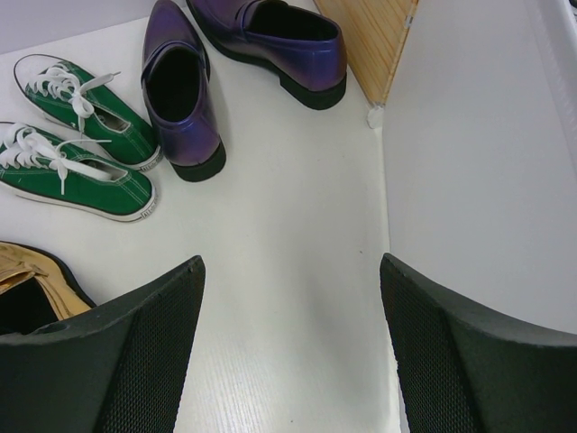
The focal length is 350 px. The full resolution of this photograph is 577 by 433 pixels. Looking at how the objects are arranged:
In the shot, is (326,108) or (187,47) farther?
(326,108)

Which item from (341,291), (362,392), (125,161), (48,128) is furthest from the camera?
(48,128)

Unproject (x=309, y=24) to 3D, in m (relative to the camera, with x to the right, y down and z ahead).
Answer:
(0.021, -0.252, 0.457)

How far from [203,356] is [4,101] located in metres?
0.48

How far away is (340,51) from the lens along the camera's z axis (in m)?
0.44

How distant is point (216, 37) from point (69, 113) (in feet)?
0.77

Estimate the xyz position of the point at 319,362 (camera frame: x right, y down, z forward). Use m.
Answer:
(0.029, 0.159, 0.389)

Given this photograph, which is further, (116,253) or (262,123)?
(262,123)

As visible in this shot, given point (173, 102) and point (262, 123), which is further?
point (262, 123)

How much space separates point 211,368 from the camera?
38.8cm

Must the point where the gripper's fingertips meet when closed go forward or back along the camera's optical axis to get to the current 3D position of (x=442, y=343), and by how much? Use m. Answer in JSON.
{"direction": "back", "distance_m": 0.065}

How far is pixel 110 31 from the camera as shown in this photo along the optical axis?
568 mm

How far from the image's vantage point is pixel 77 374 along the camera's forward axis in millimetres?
63

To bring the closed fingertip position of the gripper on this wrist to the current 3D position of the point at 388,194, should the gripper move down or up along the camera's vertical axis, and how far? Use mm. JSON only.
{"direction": "up", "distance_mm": 48}

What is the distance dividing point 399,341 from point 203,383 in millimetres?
326

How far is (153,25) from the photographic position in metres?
0.50

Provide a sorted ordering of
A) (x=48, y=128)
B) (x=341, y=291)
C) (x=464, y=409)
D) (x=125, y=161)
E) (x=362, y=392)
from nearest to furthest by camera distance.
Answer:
(x=464, y=409) → (x=362, y=392) → (x=341, y=291) → (x=125, y=161) → (x=48, y=128)

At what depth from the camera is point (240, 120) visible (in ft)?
1.66

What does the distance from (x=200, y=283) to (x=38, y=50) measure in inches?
24.71

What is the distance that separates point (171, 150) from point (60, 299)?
0.20 metres

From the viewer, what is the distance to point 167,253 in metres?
0.43

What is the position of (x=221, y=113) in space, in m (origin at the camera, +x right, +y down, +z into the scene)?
(-0.104, -0.151, 0.509)

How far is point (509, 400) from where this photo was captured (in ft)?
0.20

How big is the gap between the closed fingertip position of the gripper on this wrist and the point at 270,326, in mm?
276

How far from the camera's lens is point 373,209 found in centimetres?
45.4

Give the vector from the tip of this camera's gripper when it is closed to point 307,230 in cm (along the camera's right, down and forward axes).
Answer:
(1.9, -0.3, 29.5)

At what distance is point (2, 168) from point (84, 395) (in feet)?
1.66
